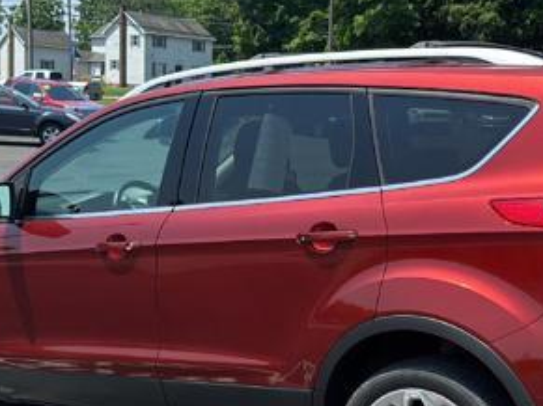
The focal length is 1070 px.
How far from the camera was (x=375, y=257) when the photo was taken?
384 centimetres

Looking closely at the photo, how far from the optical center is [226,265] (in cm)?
424

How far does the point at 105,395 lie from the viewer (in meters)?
4.72

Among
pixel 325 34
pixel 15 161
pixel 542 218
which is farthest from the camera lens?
pixel 325 34

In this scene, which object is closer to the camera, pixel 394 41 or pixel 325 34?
pixel 394 41

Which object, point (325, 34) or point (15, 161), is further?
point (325, 34)

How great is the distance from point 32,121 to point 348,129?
2684 cm

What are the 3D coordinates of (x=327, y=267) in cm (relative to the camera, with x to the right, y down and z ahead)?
(21, 24, 395)

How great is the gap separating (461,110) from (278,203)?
79 cm

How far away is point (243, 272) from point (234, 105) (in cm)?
76

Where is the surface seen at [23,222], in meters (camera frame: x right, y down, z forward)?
(-1.16, 0.09, 5.04)

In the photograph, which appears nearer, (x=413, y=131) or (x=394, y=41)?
(x=413, y=131)

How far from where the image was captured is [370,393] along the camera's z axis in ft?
12.7

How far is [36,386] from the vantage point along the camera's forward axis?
5002 mm

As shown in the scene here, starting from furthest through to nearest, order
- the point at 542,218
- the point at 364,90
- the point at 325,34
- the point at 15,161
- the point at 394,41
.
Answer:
the point at 325,34
the point at 394,41
the point at 15,161
the point at 364,90
the point at 542,218

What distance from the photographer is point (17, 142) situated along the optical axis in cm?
3197

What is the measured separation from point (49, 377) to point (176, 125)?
52.0 inches

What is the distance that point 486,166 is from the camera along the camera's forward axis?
146 inches

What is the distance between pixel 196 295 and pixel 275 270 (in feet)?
1.39

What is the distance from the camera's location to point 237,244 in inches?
166

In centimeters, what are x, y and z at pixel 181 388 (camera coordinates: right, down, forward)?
(-37, 77, 440)

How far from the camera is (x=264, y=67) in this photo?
466 centimetres

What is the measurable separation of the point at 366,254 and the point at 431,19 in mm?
42515
